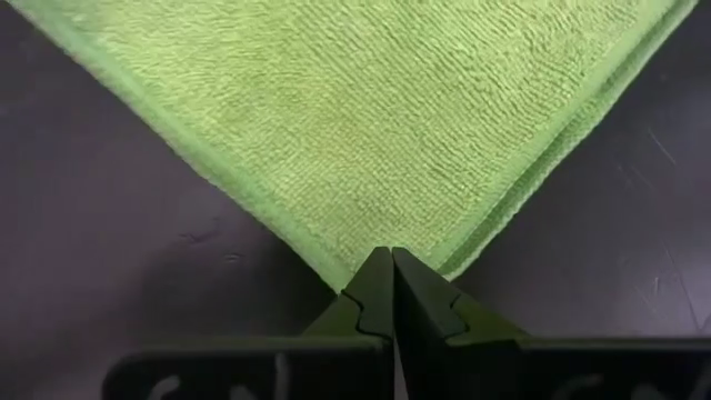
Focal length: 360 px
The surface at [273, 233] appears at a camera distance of 11.3cm.
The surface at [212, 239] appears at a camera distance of 11.0cm.
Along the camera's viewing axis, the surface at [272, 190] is 11.0cm out.
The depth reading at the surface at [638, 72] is 12.8cm.
